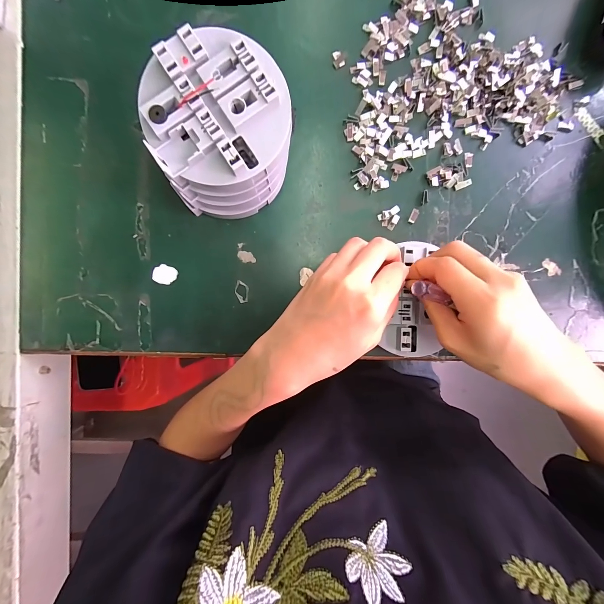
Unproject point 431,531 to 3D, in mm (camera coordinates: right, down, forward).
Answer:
(86, 152, 186)

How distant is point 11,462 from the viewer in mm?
250

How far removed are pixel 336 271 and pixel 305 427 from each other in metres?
0.141

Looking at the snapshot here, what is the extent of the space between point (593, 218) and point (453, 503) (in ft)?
0.986

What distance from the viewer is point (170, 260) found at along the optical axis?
25.7 centimetres

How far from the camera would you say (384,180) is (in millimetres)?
264

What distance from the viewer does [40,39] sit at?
0.246 m

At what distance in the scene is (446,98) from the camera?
10.28 inches

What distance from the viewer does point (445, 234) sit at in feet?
0.887

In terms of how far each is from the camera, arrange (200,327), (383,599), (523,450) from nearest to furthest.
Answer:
(383,599)
(200,327)
(523,450)

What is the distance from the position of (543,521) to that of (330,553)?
15.4cm

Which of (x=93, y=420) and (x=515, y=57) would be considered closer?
(x=515, y=57)

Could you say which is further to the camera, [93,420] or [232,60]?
[93,420]

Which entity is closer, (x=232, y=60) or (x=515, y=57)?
(x=232, y=60)

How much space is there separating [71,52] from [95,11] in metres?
0.043

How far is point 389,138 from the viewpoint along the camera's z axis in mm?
262

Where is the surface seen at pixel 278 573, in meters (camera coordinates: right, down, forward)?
(-0.013, 0.157, 0.162)

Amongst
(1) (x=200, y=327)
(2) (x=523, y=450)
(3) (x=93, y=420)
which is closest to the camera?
(1) (x=200, y=327)

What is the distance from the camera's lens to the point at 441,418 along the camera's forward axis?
0.287 meters

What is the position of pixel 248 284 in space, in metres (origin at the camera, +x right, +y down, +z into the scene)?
(-0.050, -0.016, 0.260)

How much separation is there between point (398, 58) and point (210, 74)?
18.8cm

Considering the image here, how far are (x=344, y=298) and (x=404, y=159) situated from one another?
171mm

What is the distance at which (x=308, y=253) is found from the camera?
26.9cm
